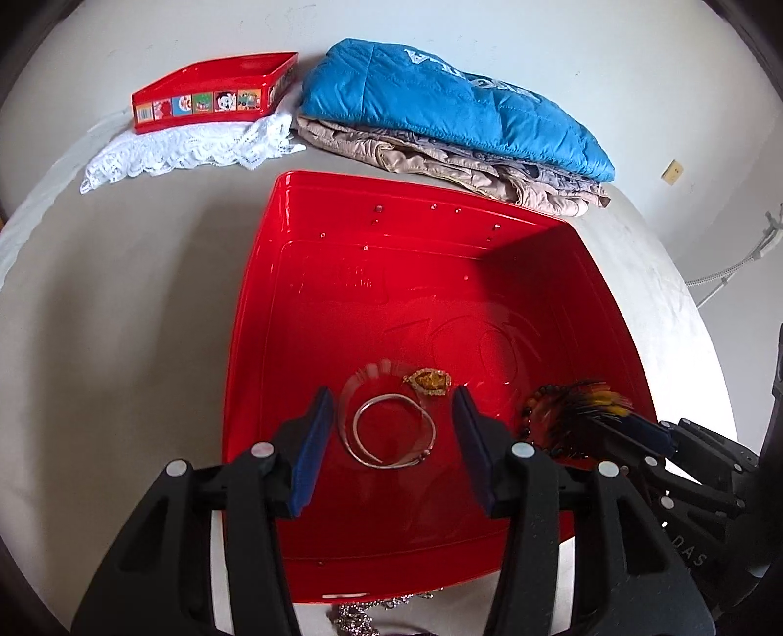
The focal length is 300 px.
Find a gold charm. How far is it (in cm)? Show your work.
Pixel: (428, 380)
Endpoints: (406, 381), (450, 381)
Size in pixels = 450 - 406 = 44 px
Real size ~ 2.9 cm
Depth = focal length * real size / size in pixels = 300 * 2.9 / 44 = 19.8 cm
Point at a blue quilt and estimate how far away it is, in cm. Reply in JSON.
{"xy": [398, 87], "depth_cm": 27.4}
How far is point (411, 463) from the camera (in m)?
0.162
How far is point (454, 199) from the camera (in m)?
0.211
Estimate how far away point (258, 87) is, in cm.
26.5
